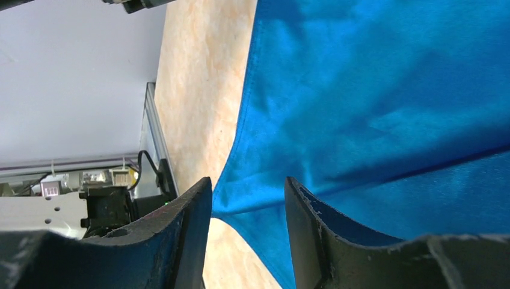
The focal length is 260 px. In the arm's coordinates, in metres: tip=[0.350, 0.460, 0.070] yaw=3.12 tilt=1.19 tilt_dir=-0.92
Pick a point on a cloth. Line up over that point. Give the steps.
Cloth: pixel (374, 114)
Spot straight below the gripper: (307, 175)
Error right in the image ≈ 0.049 m
Error up in the image ≈ 0.038 m
Image right, in the arm's axes = (cos(yaw), sin(yaw)) = (cos(3.12), sin(3.12)) = (-1.000, 0.022)
Image up, in the arm's axes = (-sin(yaw), cos(yaw)) = (-0.022, -1.000)
Move = error right * image right + error up * image up = 0.049 * (-1.000, 0.022) + 0.038 * (-0.022, -1.000) = (-0.050, -0.037) m
Target = tip + move = (0.350, 0.460) + (-0.050, -0.037) = (0.300, 0.423) m
Length of the move = sqrt((-0.050)^2 + (-0.037)^2) = 0.062 m
Lined up to begin with (within 0.02 m)? 0.062 >= 0.02, so no
